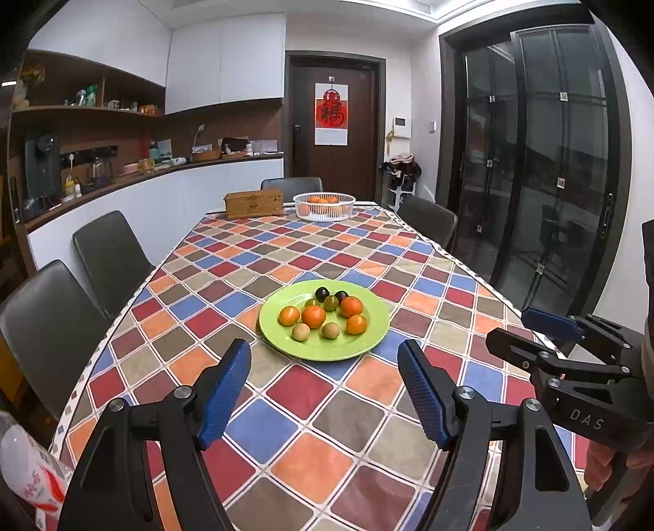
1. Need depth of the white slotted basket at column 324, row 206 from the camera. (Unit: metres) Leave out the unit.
0.963
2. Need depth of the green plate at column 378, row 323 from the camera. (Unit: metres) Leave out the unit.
0.406
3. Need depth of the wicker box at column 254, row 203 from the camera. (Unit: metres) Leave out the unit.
1.004
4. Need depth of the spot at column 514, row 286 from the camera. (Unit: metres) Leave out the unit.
1.271
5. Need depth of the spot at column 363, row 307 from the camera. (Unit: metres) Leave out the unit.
0.443
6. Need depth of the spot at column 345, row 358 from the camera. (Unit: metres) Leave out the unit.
0.334
